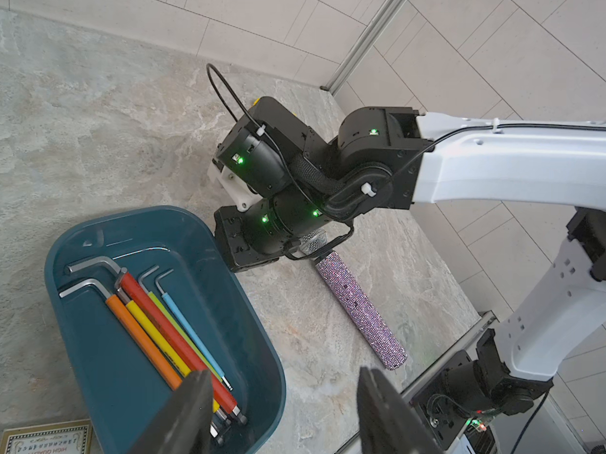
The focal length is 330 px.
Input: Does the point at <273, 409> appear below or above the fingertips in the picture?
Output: below
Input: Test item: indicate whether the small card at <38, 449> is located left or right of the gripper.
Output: left
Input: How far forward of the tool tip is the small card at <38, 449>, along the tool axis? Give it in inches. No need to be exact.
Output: 3
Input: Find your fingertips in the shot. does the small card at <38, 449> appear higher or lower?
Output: lower
